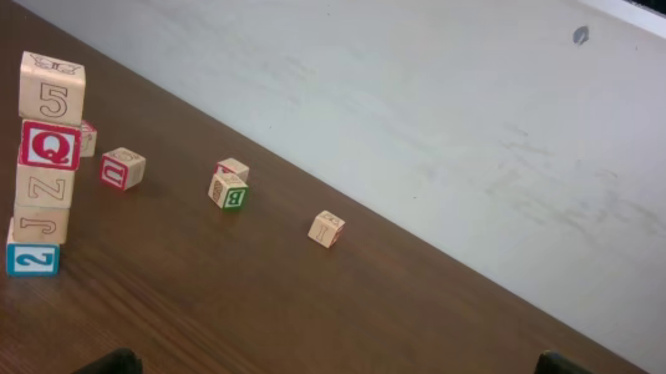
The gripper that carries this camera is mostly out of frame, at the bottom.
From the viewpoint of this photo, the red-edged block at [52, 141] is 24.5 centimeters away.
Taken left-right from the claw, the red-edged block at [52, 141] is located 17.4 centimeters to the left.
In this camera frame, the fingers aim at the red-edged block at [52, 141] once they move up.
